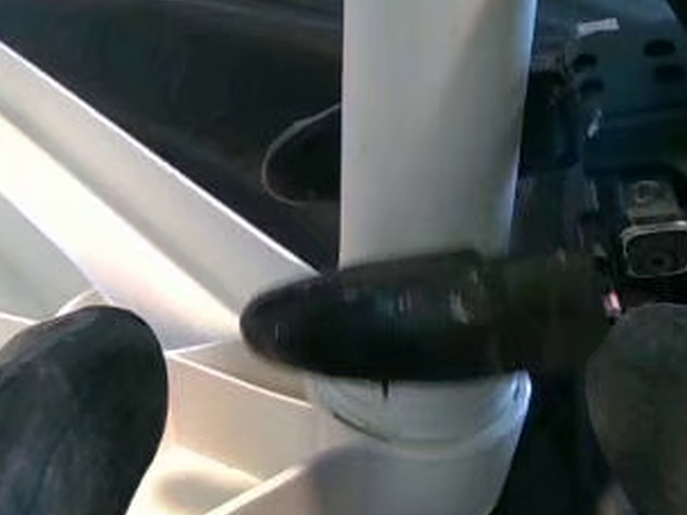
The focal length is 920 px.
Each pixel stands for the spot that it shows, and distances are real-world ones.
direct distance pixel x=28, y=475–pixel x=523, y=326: 11.9 cm
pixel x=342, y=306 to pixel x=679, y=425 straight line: 9.9 cm
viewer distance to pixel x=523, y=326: 17.3 cm
